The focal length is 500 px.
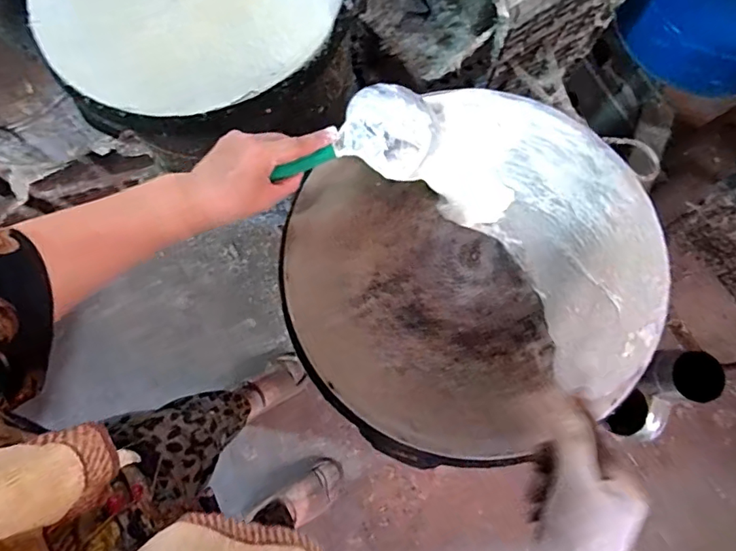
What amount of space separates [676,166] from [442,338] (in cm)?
120.4

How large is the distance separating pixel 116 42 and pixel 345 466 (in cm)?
111.6

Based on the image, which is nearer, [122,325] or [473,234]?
[473,234]

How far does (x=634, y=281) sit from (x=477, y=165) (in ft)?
0.641

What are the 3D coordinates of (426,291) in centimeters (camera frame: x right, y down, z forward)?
(6.0, 1.7, 50.5)

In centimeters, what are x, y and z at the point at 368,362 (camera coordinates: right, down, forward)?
(0.1, 8.7, 49.9)

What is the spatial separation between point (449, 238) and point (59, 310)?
36.3cm

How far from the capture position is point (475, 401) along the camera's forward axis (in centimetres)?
48.6

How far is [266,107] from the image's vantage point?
0.597m

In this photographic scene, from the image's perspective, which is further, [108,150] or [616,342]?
[108,150]

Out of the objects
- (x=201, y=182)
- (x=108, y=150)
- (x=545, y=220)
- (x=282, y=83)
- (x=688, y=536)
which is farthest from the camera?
(x=688, y=536)

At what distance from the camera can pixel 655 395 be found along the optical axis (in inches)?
34.57

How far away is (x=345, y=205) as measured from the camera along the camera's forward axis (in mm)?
534

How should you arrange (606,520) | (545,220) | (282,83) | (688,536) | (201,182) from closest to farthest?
(606,520), (201,182), (545,220), (282,83), (688,536)

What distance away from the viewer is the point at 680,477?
1.274 m

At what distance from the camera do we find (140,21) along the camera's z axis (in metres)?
0.605

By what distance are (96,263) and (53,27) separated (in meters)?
0.377

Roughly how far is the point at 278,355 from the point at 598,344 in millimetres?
1019

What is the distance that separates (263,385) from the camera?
133.9 cm

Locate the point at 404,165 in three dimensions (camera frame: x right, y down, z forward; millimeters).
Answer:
(37, -111, 495)

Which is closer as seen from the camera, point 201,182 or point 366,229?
point 201,182

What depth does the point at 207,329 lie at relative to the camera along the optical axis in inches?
55.69

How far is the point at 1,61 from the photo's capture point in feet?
2.572
